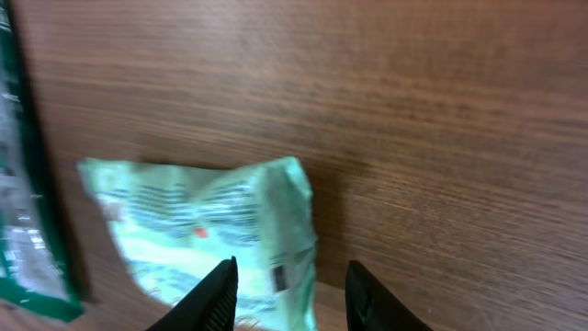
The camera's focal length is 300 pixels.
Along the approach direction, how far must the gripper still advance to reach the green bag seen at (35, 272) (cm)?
Around 10.2 cm forward.
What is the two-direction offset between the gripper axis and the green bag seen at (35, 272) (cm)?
The gripper should go 20.1 cm to the left and 10.1 cm down.
